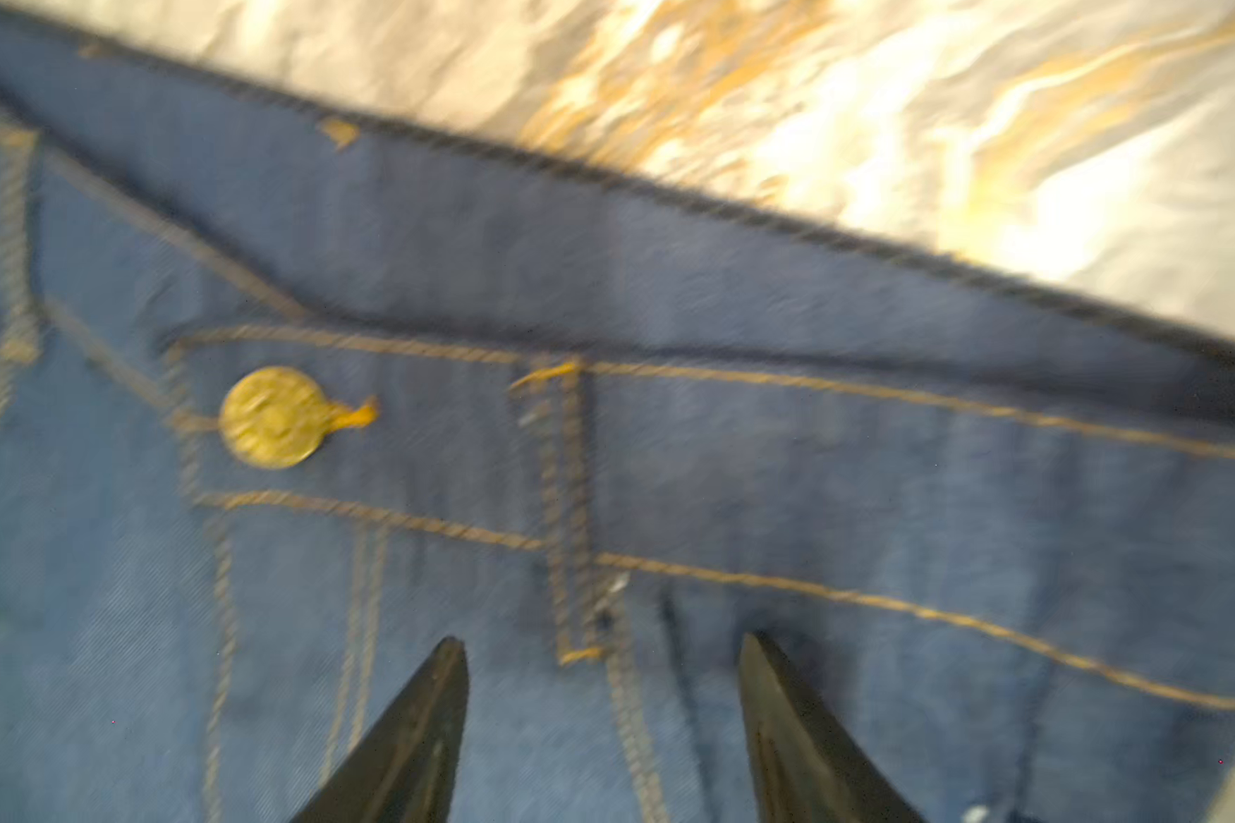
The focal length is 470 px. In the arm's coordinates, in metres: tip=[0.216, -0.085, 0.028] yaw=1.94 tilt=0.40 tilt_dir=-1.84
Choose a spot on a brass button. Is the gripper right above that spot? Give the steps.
Brass button: pixel (272, 416)
Going straight down, the gripper lands at: (604, 637)
Error right in the image ~ -0.079 m
Error up in the image ~ 0.040 m
Image right, in the arm's axes = (cos(yaw), sin(yaw)) = (cos(1.94), sin(1.94)) = (-0.361, 0.933)
Image up, in the arm's axes = (-sin(yaw), cos(yaw)) = (-0.933, -0.361)
Move = error right * image right + error up * image up = -0.079 * (-0.361, 0.933) + 0.040 * (-0.933, -0.361) = (-0.009, -0.088) m
Goal = tip + move = (0.216, -0.085) + (-0.009, -0.088) = (0.207, -0.173) m
Length of the move = sqrt((-0.009)**2 + (-0.088)**2) = 0.088 m
Lined up (within 0.02 m)? 0.088 >= 0.02, so no
